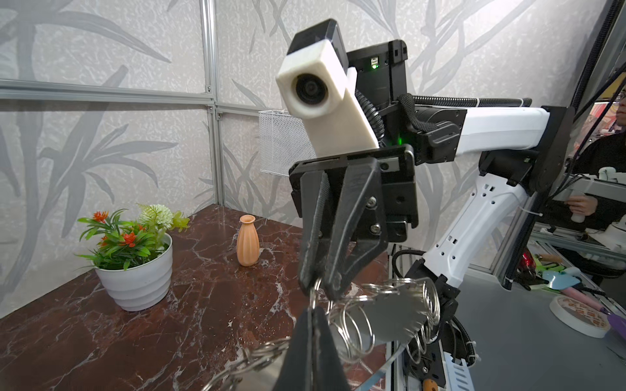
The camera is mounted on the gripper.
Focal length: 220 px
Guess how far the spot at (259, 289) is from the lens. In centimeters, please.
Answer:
53.9 centimeters.
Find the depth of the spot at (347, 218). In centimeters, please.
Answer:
13.2 centimeters.
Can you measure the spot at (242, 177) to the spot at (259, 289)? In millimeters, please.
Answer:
483 millimeters.
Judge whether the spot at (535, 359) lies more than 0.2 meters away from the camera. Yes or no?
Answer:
Yes.
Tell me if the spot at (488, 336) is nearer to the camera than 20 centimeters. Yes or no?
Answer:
No.
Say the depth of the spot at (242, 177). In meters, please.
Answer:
0.899 meters.
